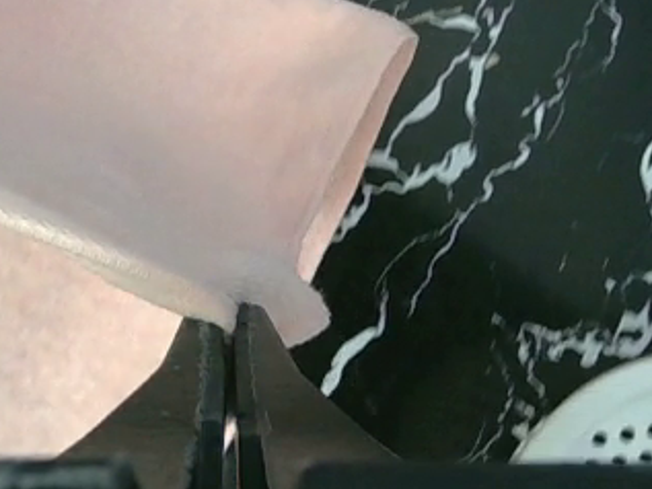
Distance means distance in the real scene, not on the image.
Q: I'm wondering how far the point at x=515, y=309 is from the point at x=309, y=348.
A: Roughly 91 mm.
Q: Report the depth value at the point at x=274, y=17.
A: Estimated at 353 mm.
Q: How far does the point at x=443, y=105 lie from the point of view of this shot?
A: I'd estimate 365 mm.
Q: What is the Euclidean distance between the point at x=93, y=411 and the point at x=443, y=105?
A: Best guess: 203 mm.
